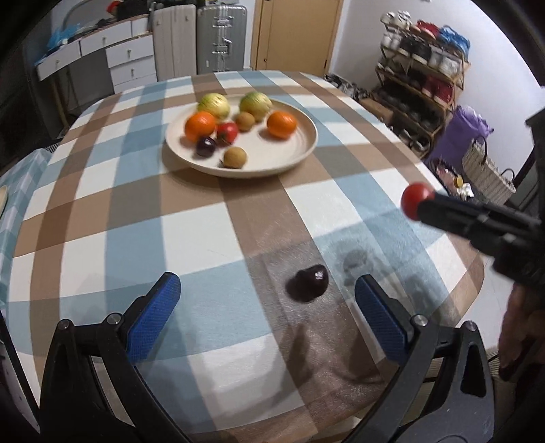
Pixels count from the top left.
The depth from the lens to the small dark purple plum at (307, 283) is 166 millimeters.
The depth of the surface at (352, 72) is 2033 millimeters.
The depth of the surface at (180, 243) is 194 millimeters.
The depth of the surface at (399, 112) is 1308 millimeters.
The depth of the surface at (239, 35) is 1160 millimeters.
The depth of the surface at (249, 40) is 1677 millimeters.
